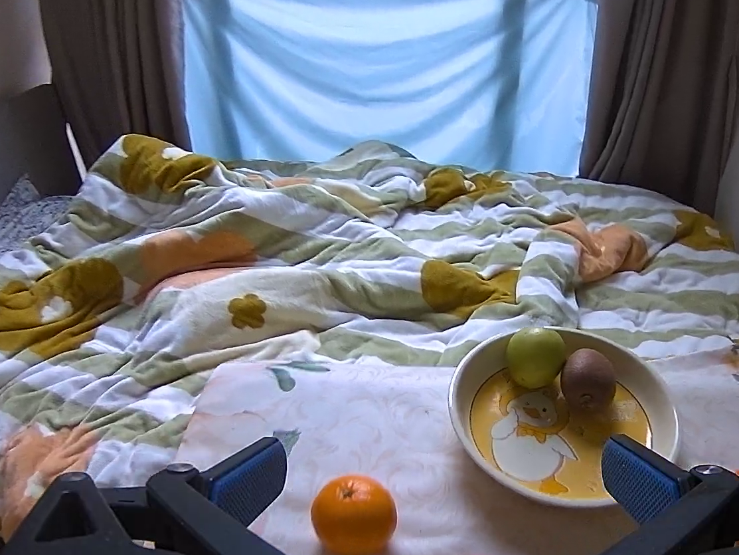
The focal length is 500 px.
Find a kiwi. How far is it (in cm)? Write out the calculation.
Location: (588, 375)
Opposite edges: (585, 412), (590, 348)
Span in the image = sqrt((590 - 585)^2 + (412 - 348)^2) = 64 px
Actual span ≈ 5.6 cm
Depth = focal length * actual span / span in the image = 500 * 5.6 / 64 = 43.8 cm
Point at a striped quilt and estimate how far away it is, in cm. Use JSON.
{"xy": [76, 355], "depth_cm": 70.4}
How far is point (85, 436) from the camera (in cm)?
58.2
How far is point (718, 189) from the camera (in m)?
1.33
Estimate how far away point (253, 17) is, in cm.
123.2
